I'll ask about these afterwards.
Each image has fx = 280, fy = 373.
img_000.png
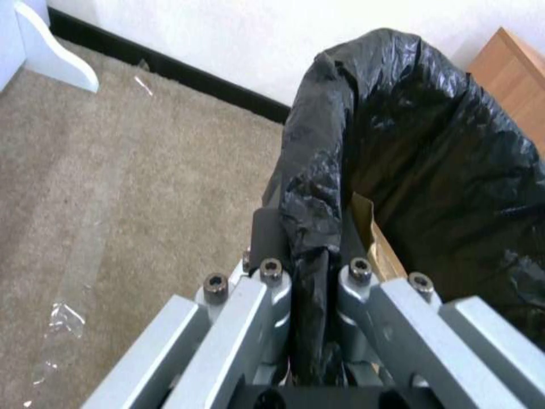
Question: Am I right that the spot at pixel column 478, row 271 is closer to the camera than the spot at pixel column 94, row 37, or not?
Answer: Yep.

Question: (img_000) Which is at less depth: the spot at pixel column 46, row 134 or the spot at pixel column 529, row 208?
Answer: The spot at pixel column 529, row 208.

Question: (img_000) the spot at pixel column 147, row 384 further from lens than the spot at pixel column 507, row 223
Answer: Nope.

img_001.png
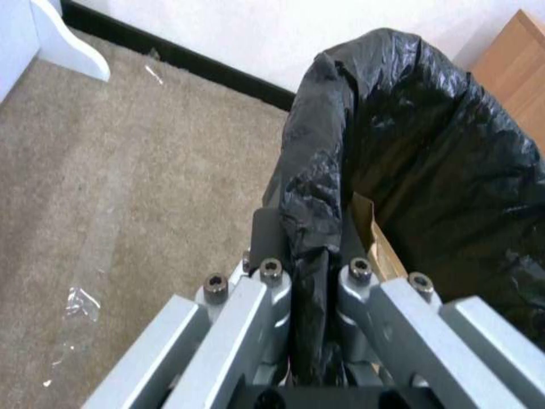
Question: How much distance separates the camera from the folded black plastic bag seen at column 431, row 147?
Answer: 18.8 centimeters.

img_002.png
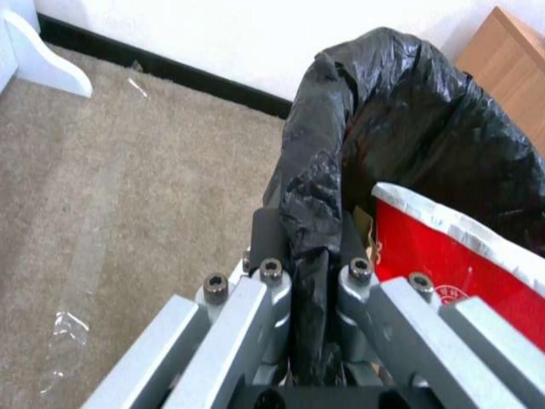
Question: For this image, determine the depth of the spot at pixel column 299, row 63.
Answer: 75.4 centimeters.

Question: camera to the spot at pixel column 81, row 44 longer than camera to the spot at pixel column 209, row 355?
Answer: Yep.

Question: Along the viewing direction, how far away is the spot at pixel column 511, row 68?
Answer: 60.6 centimeters.

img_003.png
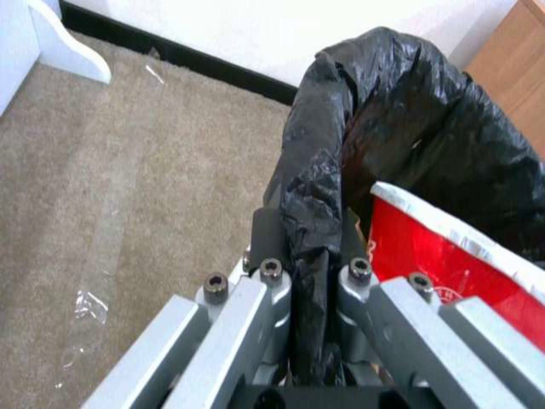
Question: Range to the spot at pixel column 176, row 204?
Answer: 57.7 centimeters.

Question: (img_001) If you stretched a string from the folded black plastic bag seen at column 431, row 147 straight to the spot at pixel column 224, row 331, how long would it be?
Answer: 17.6 centimeters.

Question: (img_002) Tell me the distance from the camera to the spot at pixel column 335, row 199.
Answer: 10.8 centimeters.

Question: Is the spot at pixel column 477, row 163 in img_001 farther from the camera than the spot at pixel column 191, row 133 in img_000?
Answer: Nope.

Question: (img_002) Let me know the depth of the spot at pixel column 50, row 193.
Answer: 51.2 centimeters.

